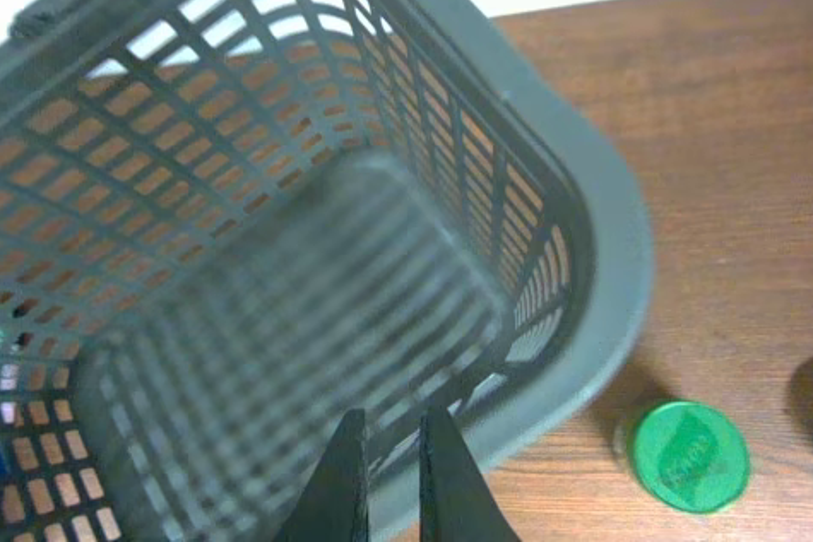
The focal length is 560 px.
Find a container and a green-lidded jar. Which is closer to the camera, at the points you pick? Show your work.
Container: at (267, 214), depth ≈ 50.6 cm
Green-lidded jar: at (678, 441), depth ≈ 34.0 cm
Compare the depths: 34.0 < 50.6
Closer to the camera: green-lidded jar
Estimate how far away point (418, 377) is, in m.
0.44
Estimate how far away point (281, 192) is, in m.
0.50
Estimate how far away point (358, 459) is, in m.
0.08
